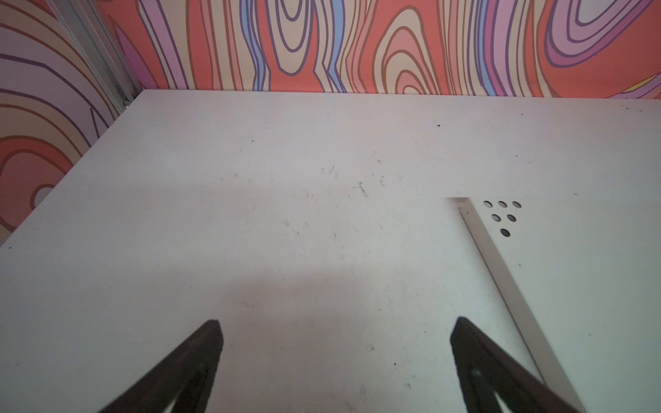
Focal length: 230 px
Relative to my gripper, is the folder seen at 572,272 on the left or the right?
a. right
b. left
a
Forward distance along the gripper's axis, fingertips to the folder seen at 572,272?
a. 84 millimeters
b. 43 millimeters
a
